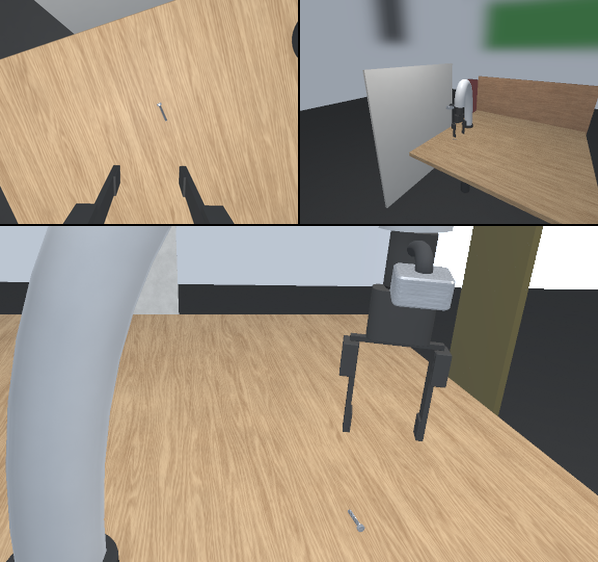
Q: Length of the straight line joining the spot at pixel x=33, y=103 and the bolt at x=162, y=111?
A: around 0.208 meters
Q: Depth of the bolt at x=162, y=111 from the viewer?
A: around 0.234 meters
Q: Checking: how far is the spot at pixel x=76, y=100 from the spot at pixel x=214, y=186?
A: around 0.277 meters
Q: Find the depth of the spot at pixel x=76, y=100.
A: around 0.235 meters
